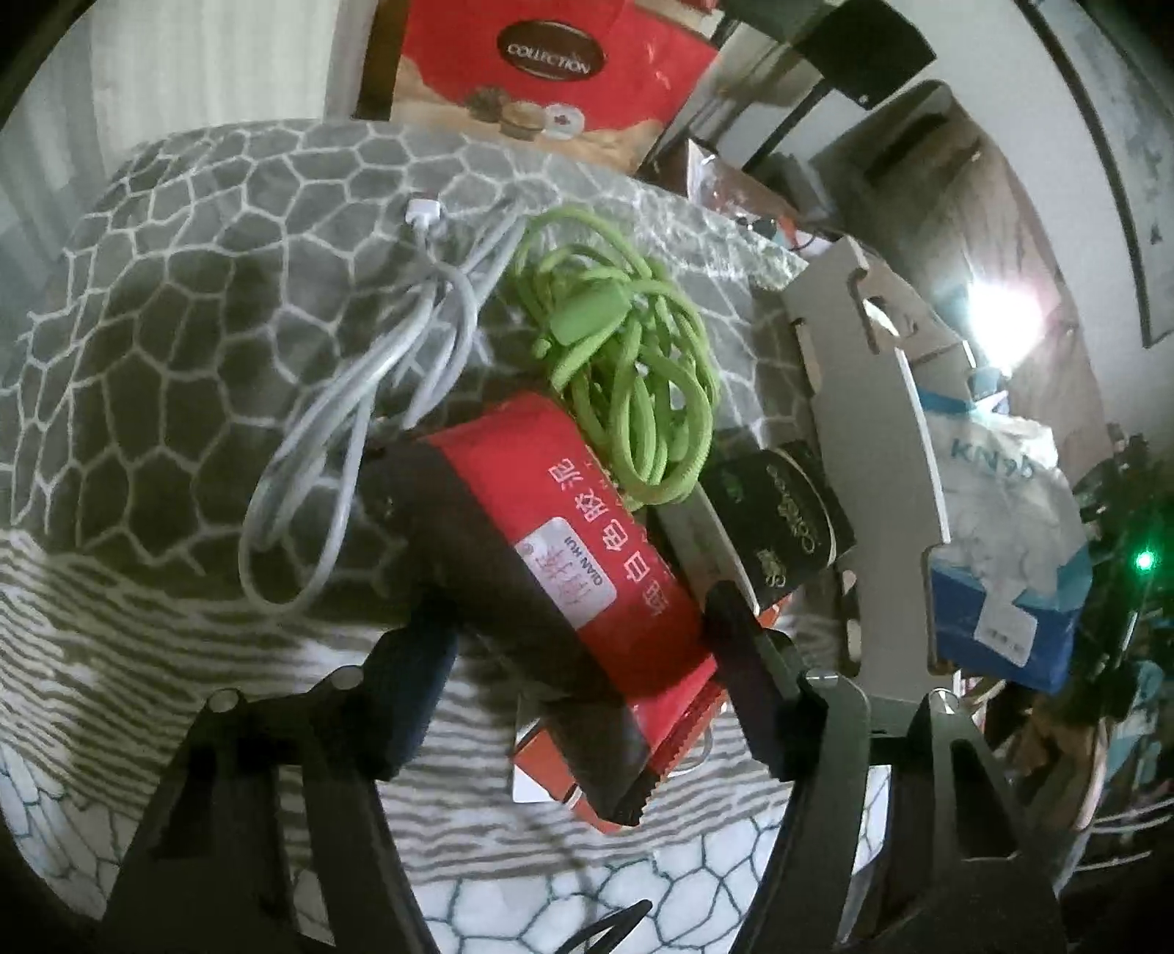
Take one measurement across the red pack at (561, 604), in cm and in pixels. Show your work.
Actual size ≈ 4.7 cm
Edges: (494, 650), (651, 544)
Size in the image = sqrt((651 - 494)^2 + (650 - 544)^2) = 189 px
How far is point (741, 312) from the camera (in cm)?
22.0
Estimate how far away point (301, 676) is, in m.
0.101
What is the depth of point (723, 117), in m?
0.724
